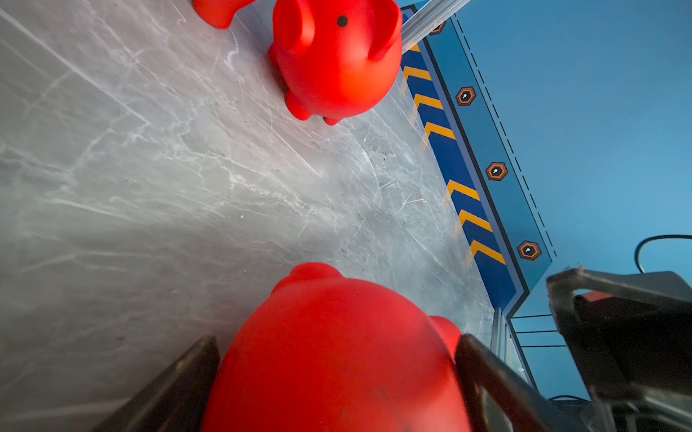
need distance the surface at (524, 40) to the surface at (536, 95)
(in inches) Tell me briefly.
The distance of the surface at (524, 40) from the surface at (536, 95) is about 4.7 in.
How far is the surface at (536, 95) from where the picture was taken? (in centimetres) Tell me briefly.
From the viewpoint of this photo, the surface at (536, 95) is 55.0 cm away.
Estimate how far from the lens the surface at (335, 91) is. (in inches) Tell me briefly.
The surface at (335, 91) is at a depth of 7.3 in.
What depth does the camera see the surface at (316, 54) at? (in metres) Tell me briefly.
The range from the camera to the surface at (316, 54) is 0.170 m.
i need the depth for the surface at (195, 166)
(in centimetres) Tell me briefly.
The surface at (195, 166) is at a depth of 13.9 cm.
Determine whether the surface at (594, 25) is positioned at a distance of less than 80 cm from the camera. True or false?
true
